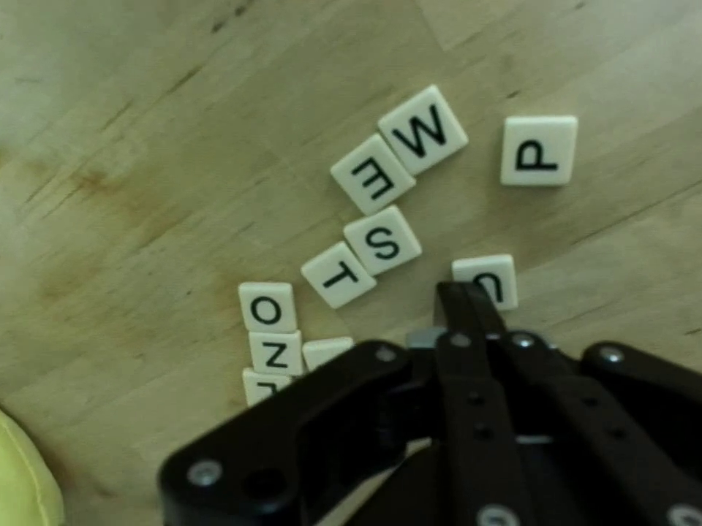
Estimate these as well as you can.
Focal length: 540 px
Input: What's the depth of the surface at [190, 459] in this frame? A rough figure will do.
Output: About 89 millimetres.
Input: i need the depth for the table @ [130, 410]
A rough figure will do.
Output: About 229 millimetres.
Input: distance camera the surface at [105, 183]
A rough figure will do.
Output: About 177 millimetres.
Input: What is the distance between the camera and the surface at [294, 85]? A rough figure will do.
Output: About 151 millimetres.
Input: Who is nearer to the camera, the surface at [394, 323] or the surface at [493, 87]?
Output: The surface at [493, 87].
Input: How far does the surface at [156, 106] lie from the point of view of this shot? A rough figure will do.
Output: About 161 millimetres.
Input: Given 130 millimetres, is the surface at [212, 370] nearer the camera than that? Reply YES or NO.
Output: NO.
